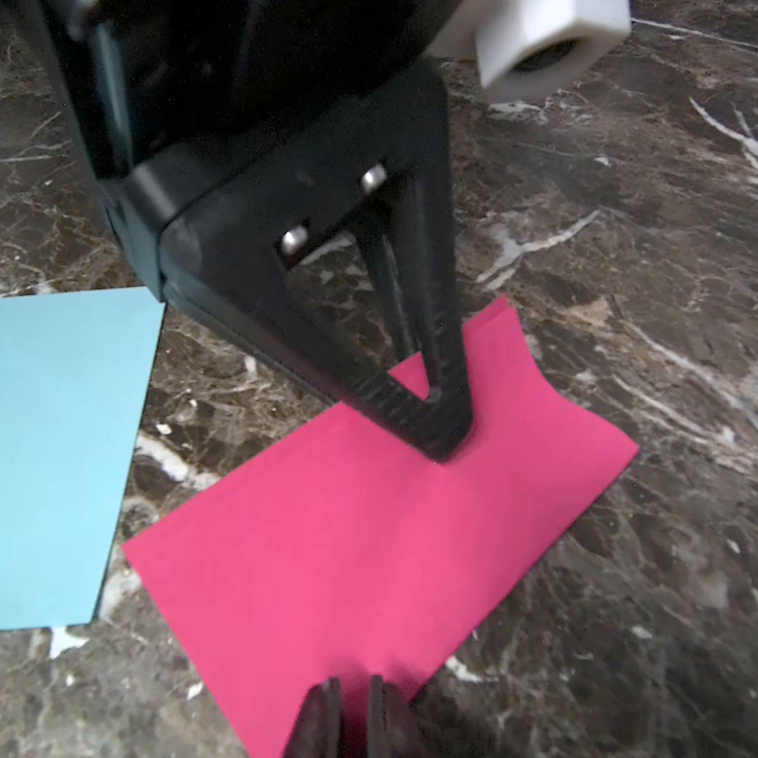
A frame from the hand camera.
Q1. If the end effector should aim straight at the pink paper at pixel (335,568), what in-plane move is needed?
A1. left by 0.1 inches and up by 0.4 inches

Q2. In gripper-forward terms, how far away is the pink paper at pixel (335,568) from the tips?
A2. approx. 0.9 inches

